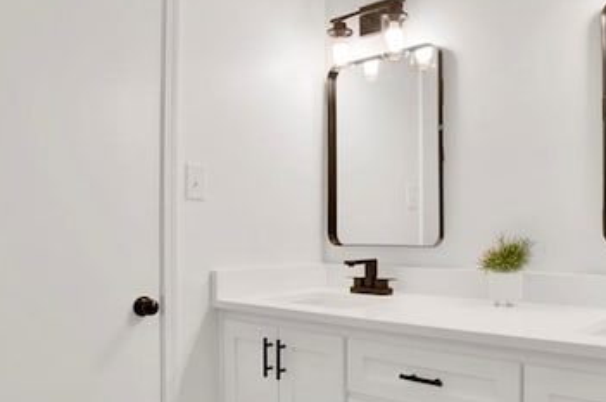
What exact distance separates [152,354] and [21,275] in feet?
1.61

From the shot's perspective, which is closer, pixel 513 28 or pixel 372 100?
pixel 513 28

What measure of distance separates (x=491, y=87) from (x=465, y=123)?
0.52 ft

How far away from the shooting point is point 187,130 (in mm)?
2219

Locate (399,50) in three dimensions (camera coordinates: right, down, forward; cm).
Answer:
(38, -58, 243)

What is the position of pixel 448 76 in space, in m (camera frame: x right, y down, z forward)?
(0.54, -0.46, 2.32)

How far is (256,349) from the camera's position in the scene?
2.11 meters

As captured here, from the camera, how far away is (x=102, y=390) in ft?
6.54

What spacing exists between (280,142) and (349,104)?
344 mm

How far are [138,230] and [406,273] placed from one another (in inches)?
38.5

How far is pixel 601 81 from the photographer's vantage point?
1896mm

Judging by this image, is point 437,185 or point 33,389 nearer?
point 33,389

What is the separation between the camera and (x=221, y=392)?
2252 mm

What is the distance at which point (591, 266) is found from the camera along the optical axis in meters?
1.90

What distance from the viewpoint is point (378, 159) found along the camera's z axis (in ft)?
8.21

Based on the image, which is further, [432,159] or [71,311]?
[432,159]

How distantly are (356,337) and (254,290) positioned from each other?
2.18ft

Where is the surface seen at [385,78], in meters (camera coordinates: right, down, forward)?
(0.33, -0.49, 2.51)

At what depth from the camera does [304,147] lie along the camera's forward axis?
2620 mm

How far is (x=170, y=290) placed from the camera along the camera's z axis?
7.02 feet

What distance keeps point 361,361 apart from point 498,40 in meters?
1.22
